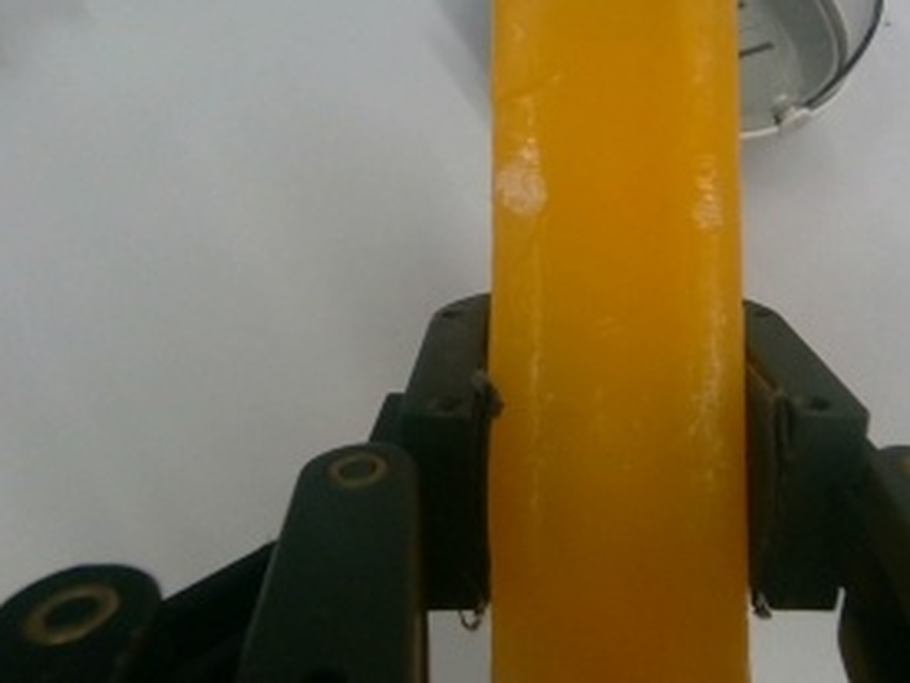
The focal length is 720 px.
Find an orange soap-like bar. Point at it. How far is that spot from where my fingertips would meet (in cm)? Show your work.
Where the fingertips would meet: pixel (595, 368), depth ≈ 11.2 cm
Orange soap-like bar: pixel (614, 351), depth ≈ 8.2 cm
Forward = object depth − fingertip depth = 8.2 − 11.2 = -3.0 cm
Right of the fingertips ≈ 0.0 cm
Down from the fingertips ≈ -0.4 cm
Straight-line distance = √(forward² + right² + down²) = √((-3.0)² + 0.0² + (-0.4)²) = 3.0 cm
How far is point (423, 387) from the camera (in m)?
0.081
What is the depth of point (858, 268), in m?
0.231
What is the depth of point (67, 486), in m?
0.212
